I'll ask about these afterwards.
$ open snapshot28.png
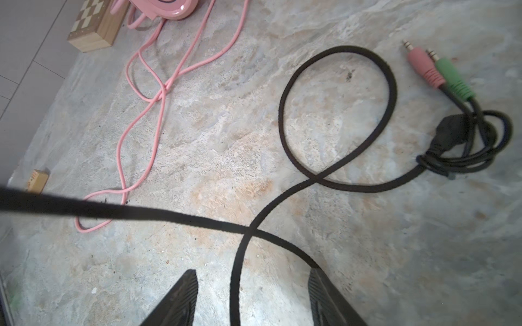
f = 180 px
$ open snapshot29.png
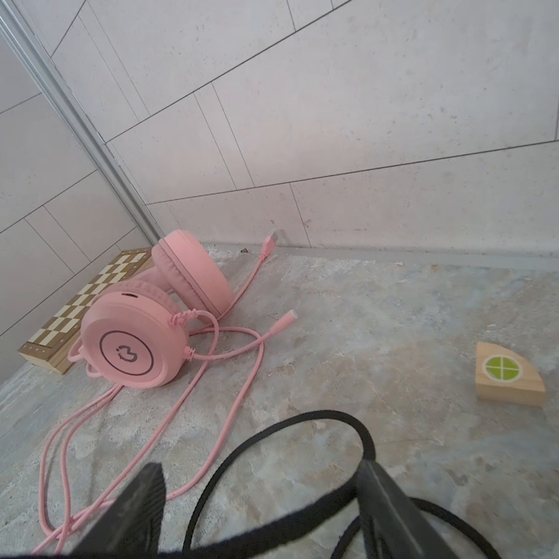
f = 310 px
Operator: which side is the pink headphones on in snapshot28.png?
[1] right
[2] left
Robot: 2
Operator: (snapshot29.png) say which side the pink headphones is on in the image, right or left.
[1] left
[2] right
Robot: 1
